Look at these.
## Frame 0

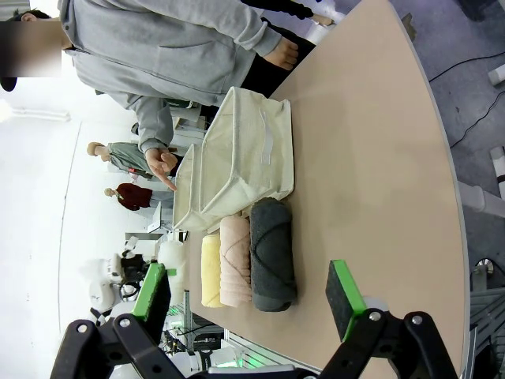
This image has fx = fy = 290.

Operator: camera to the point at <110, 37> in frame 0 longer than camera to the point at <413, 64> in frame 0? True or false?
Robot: true
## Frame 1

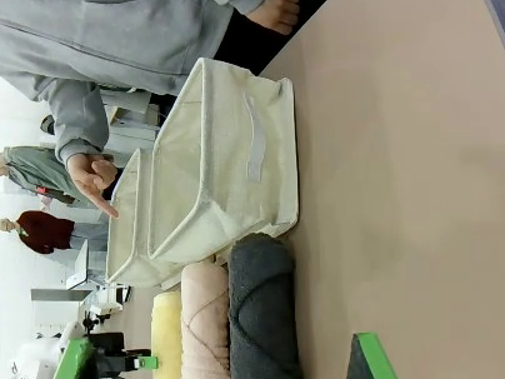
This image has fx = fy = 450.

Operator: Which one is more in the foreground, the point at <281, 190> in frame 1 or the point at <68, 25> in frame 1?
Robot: the point at <281, 190> in frame 1
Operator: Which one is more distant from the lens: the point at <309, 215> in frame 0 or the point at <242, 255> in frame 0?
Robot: the point at <242, 255> in frame 0
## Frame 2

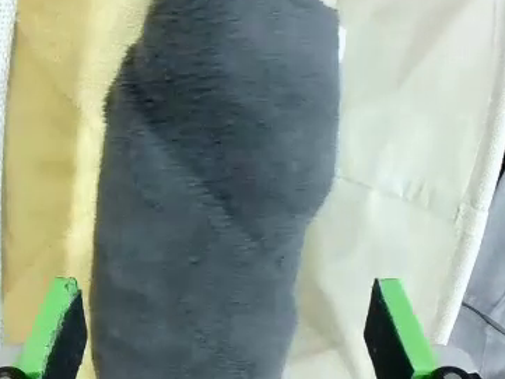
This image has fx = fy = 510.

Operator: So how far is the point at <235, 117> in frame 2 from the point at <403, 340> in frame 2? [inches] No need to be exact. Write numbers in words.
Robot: three inches
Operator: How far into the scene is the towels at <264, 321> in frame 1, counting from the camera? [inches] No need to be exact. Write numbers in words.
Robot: nineteen inches
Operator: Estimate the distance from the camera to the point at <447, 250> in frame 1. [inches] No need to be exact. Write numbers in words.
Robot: fourteen inches
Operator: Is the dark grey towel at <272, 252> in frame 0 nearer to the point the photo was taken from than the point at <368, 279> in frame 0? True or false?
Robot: false
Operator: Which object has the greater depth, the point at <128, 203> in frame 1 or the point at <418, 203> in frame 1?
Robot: the point at <128, 203> in frame 1
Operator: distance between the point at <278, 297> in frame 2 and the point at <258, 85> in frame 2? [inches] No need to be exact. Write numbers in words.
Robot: three inches
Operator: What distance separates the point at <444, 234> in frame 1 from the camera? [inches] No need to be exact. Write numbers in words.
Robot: fourteen inches
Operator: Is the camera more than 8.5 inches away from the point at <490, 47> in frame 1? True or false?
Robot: true
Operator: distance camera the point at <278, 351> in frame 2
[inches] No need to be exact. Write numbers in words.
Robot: seven inches
